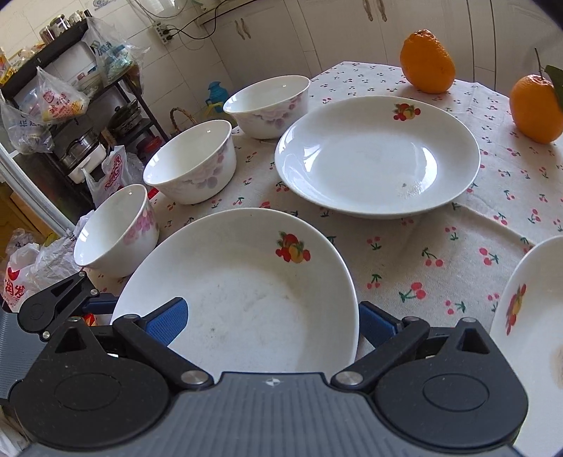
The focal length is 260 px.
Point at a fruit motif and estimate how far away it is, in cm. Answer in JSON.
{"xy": [292, 249], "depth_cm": 17.7}
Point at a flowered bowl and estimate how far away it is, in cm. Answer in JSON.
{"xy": [266, 107], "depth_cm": 25.0}
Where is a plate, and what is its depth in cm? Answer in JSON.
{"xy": [378, 158], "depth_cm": 22.8}
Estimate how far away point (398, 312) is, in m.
0.143
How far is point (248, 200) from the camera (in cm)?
25.2
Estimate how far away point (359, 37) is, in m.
0.792
